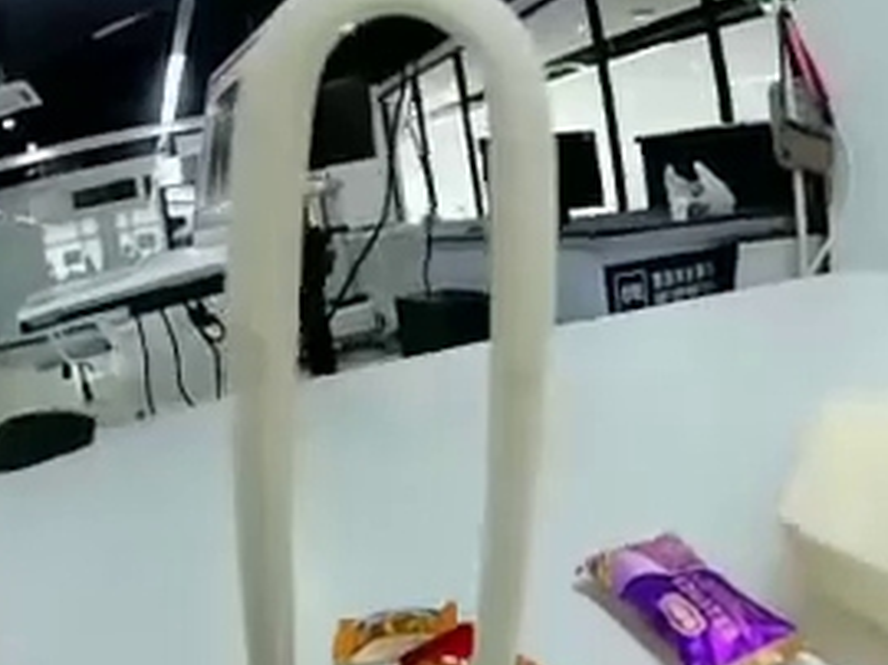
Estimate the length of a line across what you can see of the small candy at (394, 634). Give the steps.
Actual span ≈ 4.0 cm
Edge pixels: (334, 647), (453, 623)
Apparent span = √((453 − 334)² + (647 − 623)²) = 121 px
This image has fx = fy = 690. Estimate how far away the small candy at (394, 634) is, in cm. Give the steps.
Depth = focal length × actual span ÷ apparent span = 690 × 4.0 ÷ 121 = 22.8 cm
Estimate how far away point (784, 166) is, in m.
2.081
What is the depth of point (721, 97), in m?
3.000
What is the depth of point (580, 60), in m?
3.872
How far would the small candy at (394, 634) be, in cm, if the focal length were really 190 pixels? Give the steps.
Depth = focal length × actual span ÷ apparent span = 190 × 4.0 ÷ 121 = 6.3 cm
